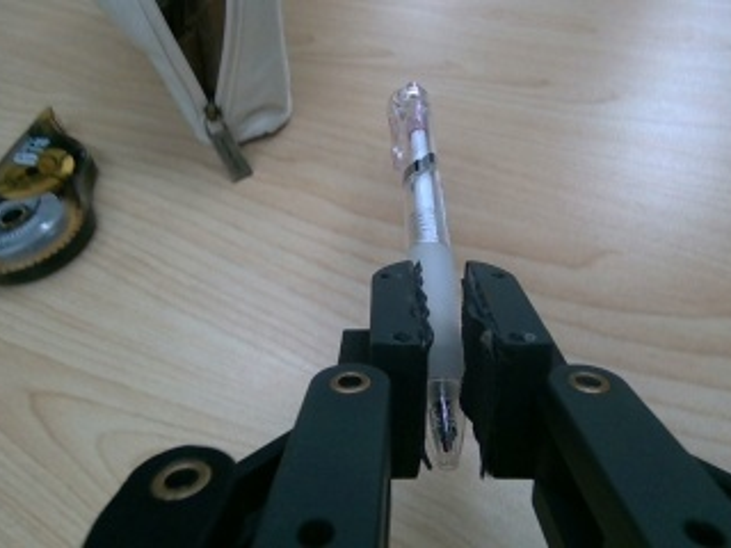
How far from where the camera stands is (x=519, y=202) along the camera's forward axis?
0.628 feet

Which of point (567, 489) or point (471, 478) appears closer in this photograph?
point (567, 489)

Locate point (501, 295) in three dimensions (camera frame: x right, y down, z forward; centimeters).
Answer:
(2.4, 0.4, 8.7)

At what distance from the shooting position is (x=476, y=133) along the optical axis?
21.9 centimetres

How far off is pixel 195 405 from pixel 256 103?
13.1 centimetres

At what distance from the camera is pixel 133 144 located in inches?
9.53

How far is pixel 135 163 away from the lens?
0.764 feet

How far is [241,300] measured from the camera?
17.9 cm

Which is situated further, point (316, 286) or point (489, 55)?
point (489, 55)

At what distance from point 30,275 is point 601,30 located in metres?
0.29

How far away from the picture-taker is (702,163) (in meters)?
0.19

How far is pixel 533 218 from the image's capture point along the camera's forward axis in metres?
0.18

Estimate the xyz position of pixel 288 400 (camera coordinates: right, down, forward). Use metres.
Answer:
(-0.023, 0.039, 0.153)

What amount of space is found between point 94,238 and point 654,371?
21.0cm

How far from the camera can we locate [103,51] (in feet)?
0.99

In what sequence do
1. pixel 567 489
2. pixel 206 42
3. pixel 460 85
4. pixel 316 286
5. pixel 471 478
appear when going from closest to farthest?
pixel 567 489, pixel 471 478, pixel 316 286, pixel 206 42, pixel 460 85

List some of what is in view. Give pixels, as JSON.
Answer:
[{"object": "clear pen", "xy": [426, 192]}]
